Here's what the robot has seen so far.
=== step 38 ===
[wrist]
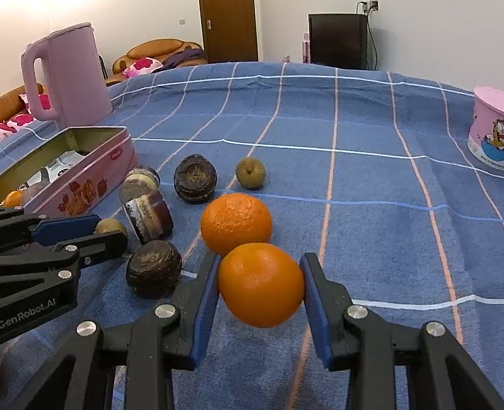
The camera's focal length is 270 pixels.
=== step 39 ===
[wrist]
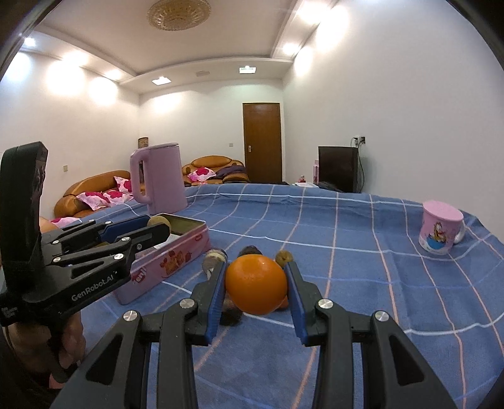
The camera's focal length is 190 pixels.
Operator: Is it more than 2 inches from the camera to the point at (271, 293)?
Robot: yes
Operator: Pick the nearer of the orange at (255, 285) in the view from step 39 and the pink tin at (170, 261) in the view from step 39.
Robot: the orange
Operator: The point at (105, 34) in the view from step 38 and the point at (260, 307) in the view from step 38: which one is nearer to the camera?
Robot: the point at (260, 307) in the view from step 38
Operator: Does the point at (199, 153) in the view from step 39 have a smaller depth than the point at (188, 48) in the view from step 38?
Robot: no
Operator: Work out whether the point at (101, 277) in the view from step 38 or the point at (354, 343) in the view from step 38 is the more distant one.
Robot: the point at (101, 277) in the view from step 38
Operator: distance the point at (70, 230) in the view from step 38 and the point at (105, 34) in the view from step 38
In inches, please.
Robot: 180.7 inches
